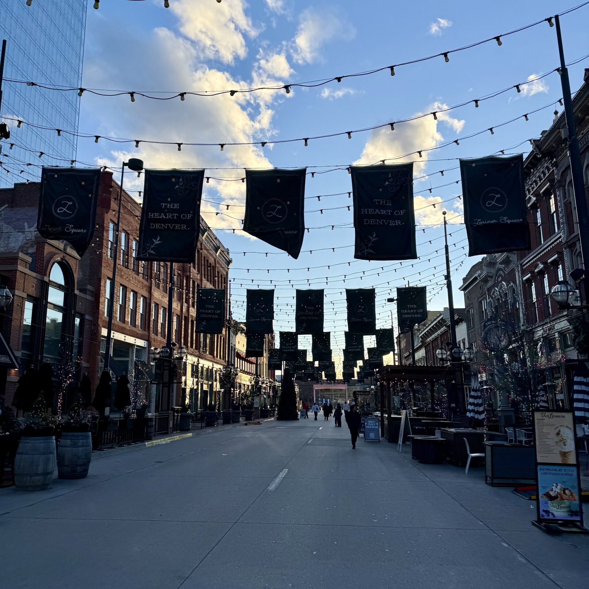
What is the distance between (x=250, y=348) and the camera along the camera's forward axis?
3891cm

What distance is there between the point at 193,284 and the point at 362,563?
42.1 meters

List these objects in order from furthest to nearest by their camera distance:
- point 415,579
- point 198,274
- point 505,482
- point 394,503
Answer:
point 198,274 → point 505,482 → point 394,503 → point 415,579

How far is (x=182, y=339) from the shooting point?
44.6m

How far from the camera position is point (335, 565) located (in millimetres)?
5820

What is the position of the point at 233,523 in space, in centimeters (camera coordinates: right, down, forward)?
(-88, 333, 766)

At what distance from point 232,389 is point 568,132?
45537 mm

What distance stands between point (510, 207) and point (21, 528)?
474 inches

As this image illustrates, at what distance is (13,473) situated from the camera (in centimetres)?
1045

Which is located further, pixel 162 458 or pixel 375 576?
pixel 162 458

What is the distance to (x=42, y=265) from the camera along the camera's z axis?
2520 centimetres

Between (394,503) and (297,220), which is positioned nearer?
(394,503)

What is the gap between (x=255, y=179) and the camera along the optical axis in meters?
13.8

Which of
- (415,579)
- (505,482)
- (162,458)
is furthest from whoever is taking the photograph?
(162,458)

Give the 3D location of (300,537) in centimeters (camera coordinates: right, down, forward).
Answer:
(7, 320, 693)

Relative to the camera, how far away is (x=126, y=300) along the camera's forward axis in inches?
1330

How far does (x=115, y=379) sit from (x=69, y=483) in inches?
772

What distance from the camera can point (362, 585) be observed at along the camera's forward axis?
5.21 metres

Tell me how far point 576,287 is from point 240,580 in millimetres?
10950

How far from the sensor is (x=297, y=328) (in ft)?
98.7

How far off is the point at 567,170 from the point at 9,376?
27196 millimetres

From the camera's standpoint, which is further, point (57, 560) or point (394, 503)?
point (394, 503)

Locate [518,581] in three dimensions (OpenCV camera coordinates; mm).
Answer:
(2293, 2929, 5387)
